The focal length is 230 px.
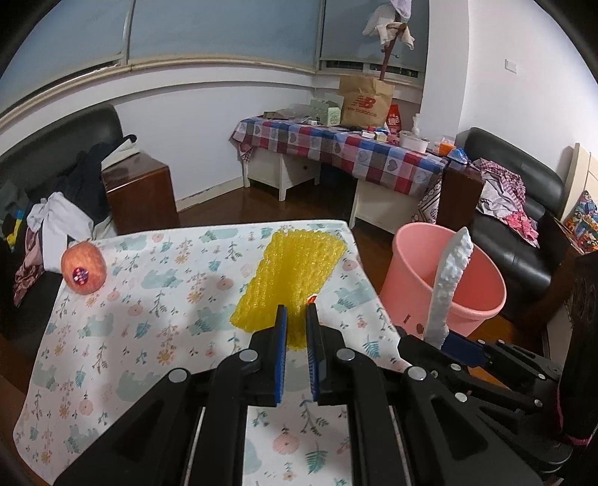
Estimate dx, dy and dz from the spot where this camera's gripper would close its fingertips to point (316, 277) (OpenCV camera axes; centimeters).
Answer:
(1.2, -2.1, 0.6)

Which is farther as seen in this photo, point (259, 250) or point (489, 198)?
point (489, 198)

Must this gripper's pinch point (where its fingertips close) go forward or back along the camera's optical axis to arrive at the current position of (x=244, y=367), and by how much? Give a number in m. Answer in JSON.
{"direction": "back", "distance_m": 0.062}

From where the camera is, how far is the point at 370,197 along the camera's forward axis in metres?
1.145

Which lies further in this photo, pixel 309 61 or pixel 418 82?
pixel 309 61

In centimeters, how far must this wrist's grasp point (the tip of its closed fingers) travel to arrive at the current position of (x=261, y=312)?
2.1

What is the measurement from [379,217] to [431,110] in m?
0.850

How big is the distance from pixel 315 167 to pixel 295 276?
1670mm

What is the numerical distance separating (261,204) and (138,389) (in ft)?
4.596

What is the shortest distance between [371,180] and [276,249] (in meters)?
1.022

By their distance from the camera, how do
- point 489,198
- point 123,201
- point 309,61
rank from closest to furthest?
1. point 123,201
2. point 489,198
3. point 309,61

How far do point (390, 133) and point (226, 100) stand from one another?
108.7 cm

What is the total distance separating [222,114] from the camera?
1.237 m

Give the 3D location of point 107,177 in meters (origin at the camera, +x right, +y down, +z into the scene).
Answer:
(-0.532, -0.217, 0.455)

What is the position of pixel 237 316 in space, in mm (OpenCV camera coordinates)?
(-39, 41, 143)

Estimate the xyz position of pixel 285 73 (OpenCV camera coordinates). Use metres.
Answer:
(-0.084, -1.376, 1.349)

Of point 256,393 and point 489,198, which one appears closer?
point 256,393

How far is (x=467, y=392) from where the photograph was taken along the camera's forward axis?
7.4cm

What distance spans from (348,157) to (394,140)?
0.296 meters

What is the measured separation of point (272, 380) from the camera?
0.068m

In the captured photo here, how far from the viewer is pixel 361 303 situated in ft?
0.915

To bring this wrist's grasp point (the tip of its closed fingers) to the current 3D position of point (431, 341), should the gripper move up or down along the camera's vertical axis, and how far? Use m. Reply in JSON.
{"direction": "down", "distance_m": 0.024}

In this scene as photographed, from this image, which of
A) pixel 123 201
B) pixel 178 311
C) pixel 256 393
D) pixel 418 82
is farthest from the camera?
pixel 418 82

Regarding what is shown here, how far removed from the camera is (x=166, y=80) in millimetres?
794

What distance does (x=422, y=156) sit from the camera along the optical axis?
2.925 ft

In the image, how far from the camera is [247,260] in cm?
33.4

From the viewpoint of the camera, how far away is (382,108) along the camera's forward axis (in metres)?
1.146
